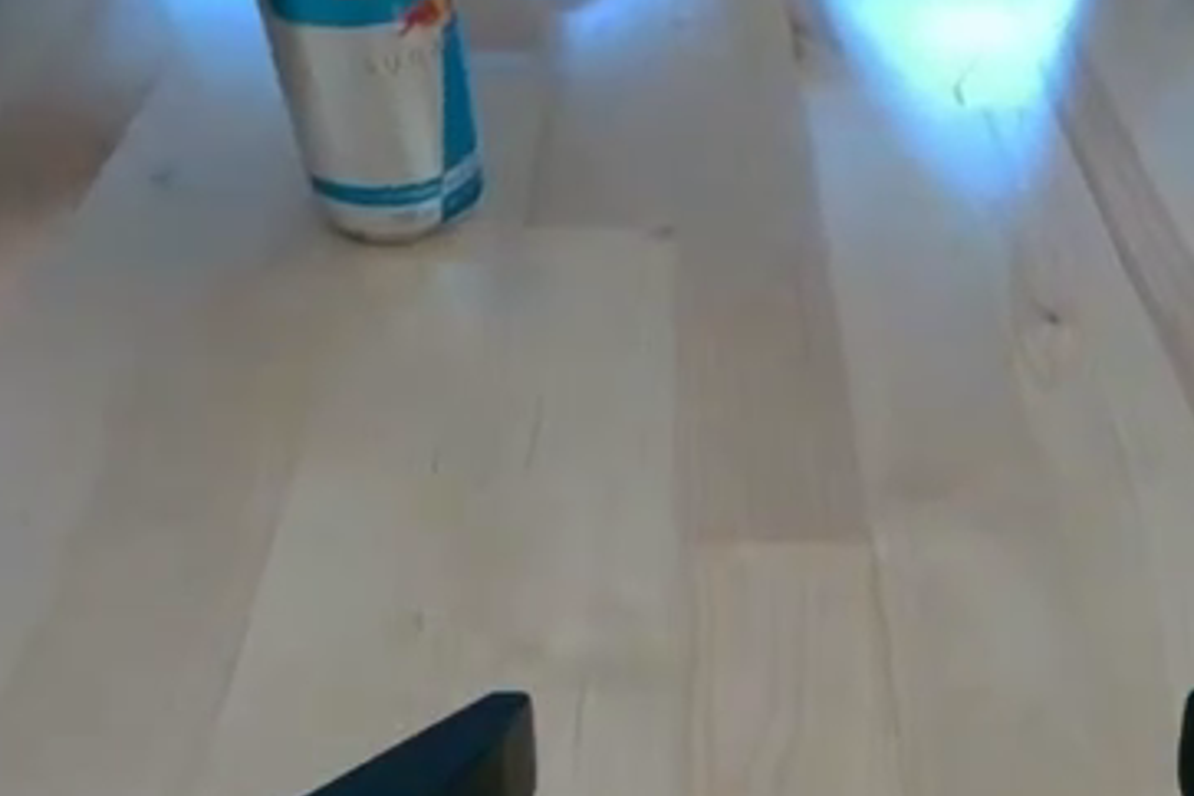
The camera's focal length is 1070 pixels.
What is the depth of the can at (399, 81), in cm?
29.6
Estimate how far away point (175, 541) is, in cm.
24.8
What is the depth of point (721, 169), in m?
0.36
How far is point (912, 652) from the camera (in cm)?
23.7
